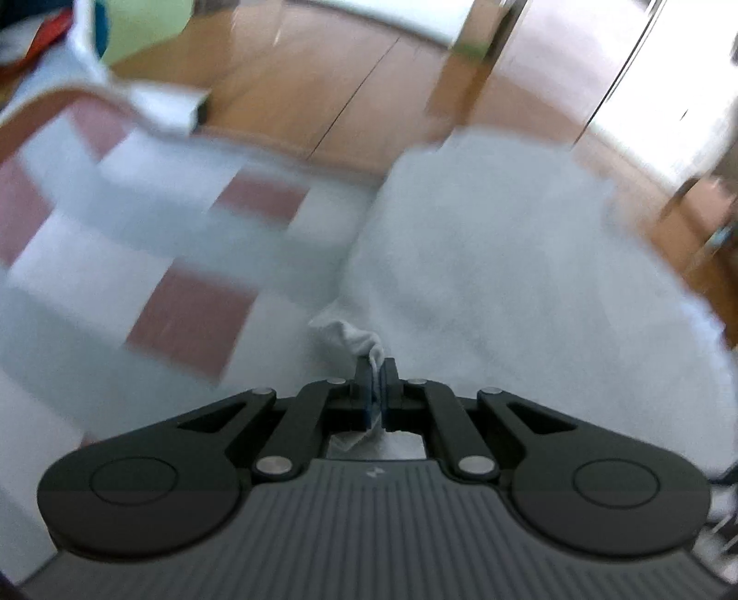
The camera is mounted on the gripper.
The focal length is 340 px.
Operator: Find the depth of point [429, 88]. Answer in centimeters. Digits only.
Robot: 69.6
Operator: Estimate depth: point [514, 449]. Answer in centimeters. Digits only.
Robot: 6.7
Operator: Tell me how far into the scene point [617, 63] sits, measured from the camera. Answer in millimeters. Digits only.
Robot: 824
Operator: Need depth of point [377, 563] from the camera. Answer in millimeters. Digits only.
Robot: 40
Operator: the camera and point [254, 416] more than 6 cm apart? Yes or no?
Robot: Yes
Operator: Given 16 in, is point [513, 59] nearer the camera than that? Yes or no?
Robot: No
